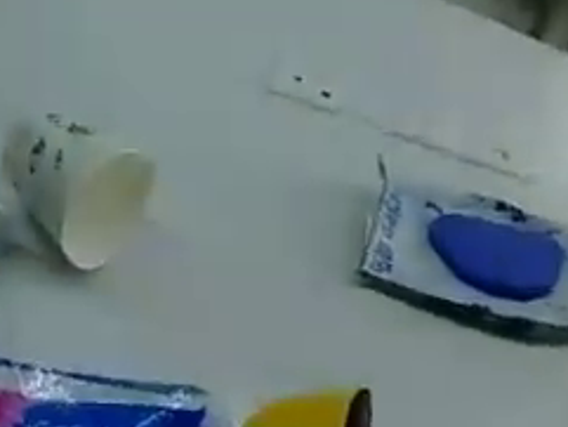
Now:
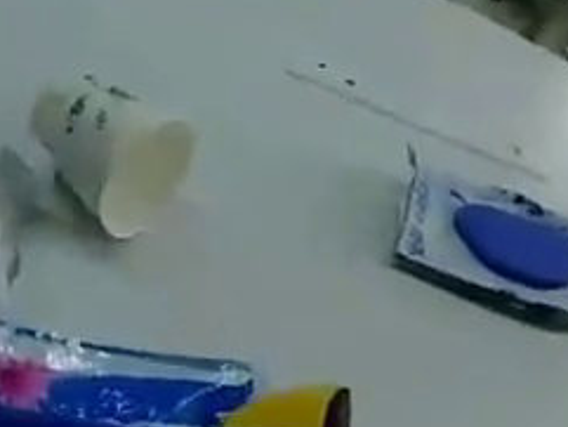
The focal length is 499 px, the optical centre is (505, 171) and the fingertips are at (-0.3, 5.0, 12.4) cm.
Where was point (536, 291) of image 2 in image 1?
[513, 303]
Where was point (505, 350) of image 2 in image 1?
[481, 364]
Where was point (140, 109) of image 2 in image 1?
[99, 144]
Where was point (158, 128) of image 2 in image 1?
[111, 163]
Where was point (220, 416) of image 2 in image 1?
out of view
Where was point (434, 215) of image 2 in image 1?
[407, 229]
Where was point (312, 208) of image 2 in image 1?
[280, 228]
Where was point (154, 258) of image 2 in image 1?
[122, 285]
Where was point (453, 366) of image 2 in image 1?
[420, 385]
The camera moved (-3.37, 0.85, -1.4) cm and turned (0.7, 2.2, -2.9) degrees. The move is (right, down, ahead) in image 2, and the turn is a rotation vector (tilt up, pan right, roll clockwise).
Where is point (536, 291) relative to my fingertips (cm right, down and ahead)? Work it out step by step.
In image 1: (513, 303)
Lens distortion: small
With the camera's turn undone = (513, 303) rotated by (-0.7, -2.2, 2.9) degrees = (487, 309)
Parallax in x = 487 - 536 = -49 px
Pixels from centre = 487 - 505 = -18 px
Depth = (focal length · move right - pixels from centre · move ahead) / parallax = (499 · (-3.37) - (-18) · (-1.4)) / (-49) = (-1681.63 - 25.2) / (-49) = -1706.83 / (-49) = 34.8 cm
Right of the camera ≈ 2.2 cm
Down from the camera ≈ 8.6 cm
From the fingertips = (right, down, depth) - fingertips = (2.2, 8.6, 34.8) - (-0.3, 5.0, 12.4) = (2.5, 3.6, 22.4) cm
Between the fingers? no
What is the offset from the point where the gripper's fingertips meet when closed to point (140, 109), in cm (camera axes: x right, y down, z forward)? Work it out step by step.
In image 1: (99, 144)
Lens distortion: too large to triangulate
Estimated depth ≈ 18.9 cm
Right of the camera ≈ -17.3 cm
Down from the camera ≈ -2.9 cm
From the fingertips = (right, down, depth) - fingertips = (-17.3, -2.9, 18.9) - (-0.3, 5.0, 12.4) = (-17.0, -7.9, 6.5) cm
Between the fingers? no
